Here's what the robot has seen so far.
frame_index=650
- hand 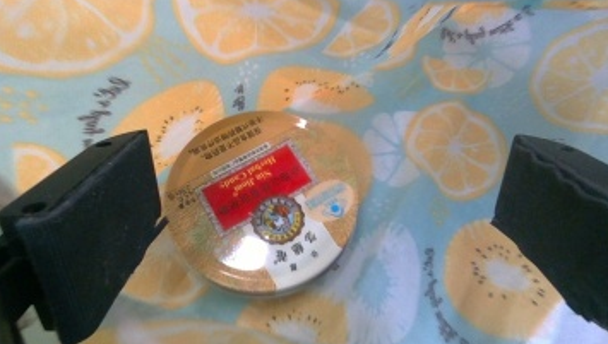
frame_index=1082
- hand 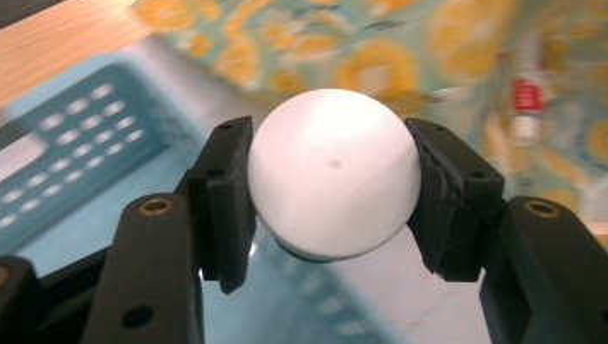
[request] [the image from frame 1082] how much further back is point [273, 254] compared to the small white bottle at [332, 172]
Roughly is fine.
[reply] 13 cm.
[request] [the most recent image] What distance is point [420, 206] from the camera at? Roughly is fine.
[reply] 10 cm.
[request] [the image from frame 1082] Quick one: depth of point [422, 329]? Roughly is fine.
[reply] 23 cm.
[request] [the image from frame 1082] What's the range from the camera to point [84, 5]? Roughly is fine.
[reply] 34 cm.
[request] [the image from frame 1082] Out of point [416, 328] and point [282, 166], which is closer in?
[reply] Point [282, 166].
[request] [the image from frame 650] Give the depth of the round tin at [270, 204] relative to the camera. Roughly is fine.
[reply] 13 cm.
